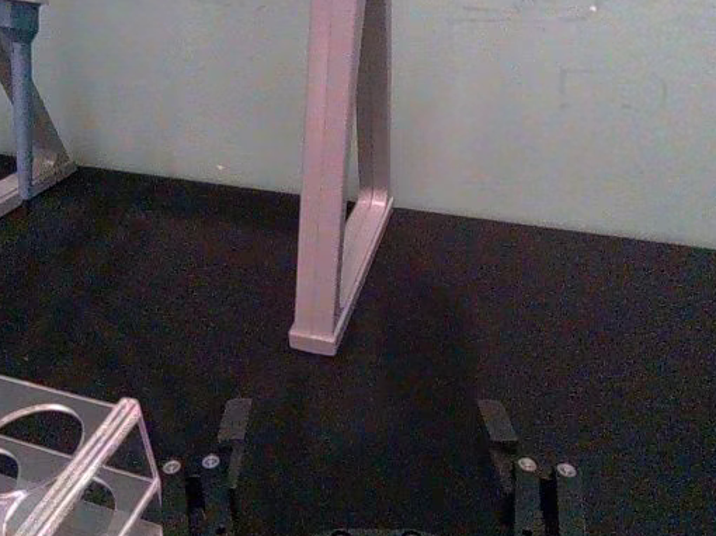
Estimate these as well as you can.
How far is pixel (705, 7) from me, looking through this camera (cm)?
Pixel (705, 7) sits about 32.4 cm away.

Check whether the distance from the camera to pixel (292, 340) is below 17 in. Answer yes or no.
Yes.

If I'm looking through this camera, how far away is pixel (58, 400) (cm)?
About 17.0 cm.

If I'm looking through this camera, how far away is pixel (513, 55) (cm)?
The camera is 36.0 cm from pixel (513, 55).

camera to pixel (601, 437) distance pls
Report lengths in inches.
Close to 9.9 in.

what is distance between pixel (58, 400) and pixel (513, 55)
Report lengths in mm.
Roughly 327 mm.

